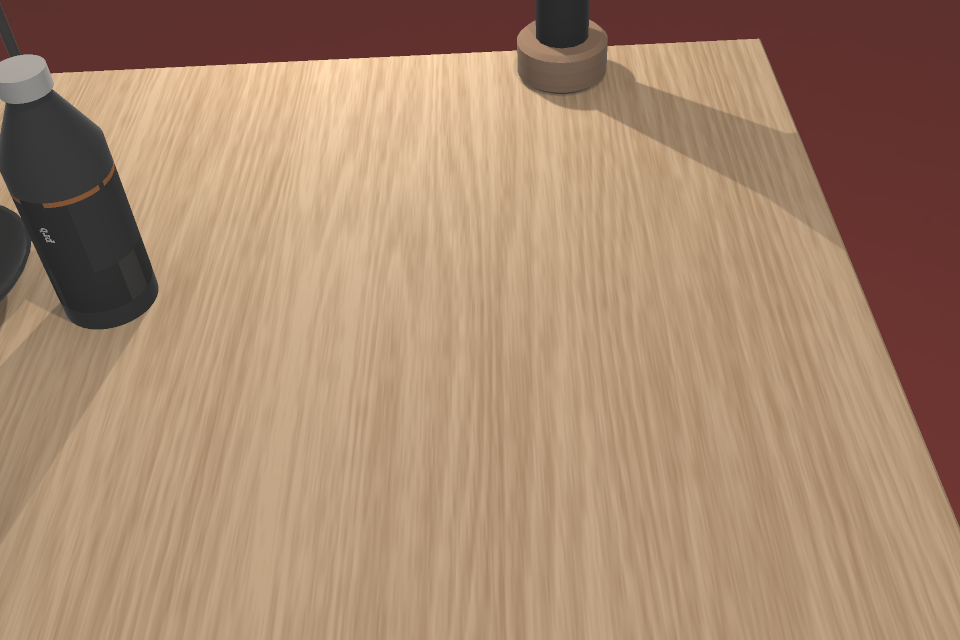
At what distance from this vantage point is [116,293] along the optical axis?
2.127ft

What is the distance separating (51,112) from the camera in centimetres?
57.4

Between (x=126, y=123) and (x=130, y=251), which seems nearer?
(x=130, y=251)

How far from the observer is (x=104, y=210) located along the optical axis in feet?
2.010

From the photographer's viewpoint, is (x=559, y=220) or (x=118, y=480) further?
(x=559, y=220)

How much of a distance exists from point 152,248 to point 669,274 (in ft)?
1.175

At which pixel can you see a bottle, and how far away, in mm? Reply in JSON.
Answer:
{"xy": [71, 200], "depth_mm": 594}

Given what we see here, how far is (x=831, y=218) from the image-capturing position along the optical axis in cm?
70.8

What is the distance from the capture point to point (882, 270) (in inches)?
71.93

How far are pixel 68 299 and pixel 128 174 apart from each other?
0.168m

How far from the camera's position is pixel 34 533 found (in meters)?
0.552

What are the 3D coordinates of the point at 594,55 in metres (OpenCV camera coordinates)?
(0.091, -0.211, 0.817)

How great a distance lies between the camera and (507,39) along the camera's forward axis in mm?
2469

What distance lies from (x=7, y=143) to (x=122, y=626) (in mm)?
275

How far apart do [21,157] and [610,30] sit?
6.807 ft

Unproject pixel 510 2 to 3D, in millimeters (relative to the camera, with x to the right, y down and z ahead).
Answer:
(77, -805, 2600)

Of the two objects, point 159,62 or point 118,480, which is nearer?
point 118,480

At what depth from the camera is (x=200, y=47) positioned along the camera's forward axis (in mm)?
2512
